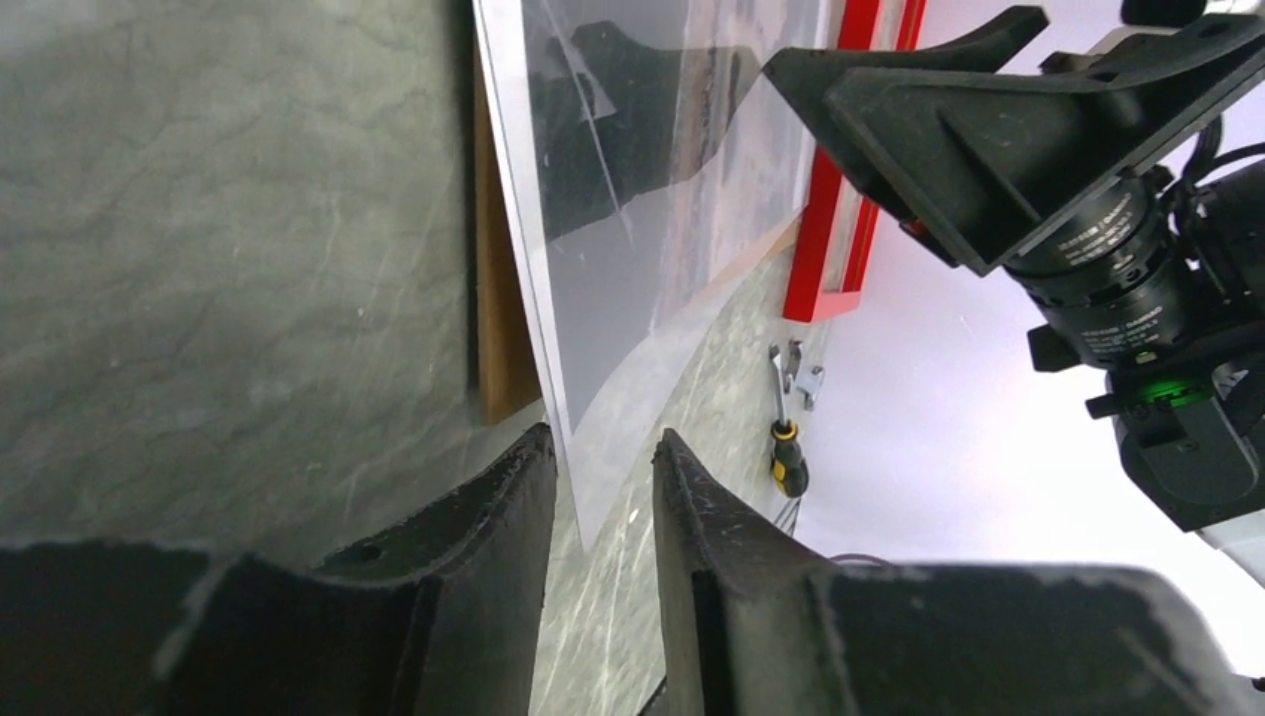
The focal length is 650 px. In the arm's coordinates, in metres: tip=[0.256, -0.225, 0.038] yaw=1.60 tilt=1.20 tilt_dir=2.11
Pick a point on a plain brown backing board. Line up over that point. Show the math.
Plain brown backing board: pixel (507, 361)
Spot straight below the gripper: (510, 414)
Gap right in the image ≈ -0.001 m
Gap up in the image ≈ 0.014 m
Image right, in the arm's axes = (cos(yaw), sin(yaw)) = (cos(1.60), sin(1.60)) = (-0.029, 1.000)
Image up, in the arm's axes = (-sin(yaw), cos(yaw)) = (-1.000, -0.029)
Move = gap right · image right + gap up · image up = -0.001 · (-0.029, 1.000) + 0.014 · (-1.000, -0.029) = (-0.014, -0.001) m
Goal = tip + move = (0.256, -0.225) + (-0.014, -0.001) = (0.242, -0.226) m
Length of the move = √((-0.014)² + (-0.001)²) = 0.014 m
Lined up to begin with (within 0.02 m)? 0.014 < 0.02, so yes
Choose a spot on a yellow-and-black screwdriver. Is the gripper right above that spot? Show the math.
Yellow-and-black screwdriver: pixel (788, 455)
Spot straight below the gripper: (510, 414)
Gap right in the image ≈ 0.346 m
Gap up in the image ≈ -0.204 m
Image right, in the arm's axes = (cos(yaw), sin(yaw)) = (cos(1.60), sin(1.60)) = (-0.029, 1.000)
Image up, in the arm's axes = (-sin(yaw), cos(yaw)) = (-1.000, -0.029)
Move = gap right · image right + gap up · image up = 0.346 · (-0.029, 1.000) + (-0.204) · (-1.000, -0.029) = (0.194, 0.352) m
Goal = tip + move = (0.256, -0.225) + (0.194, 0.352) = (0.450, 0.127) m
Length of the move = √(0.194² + 0.352²) = 0.402 m
Lined up (within 0.02 m)? 0.402 ≥ 0.02, so no
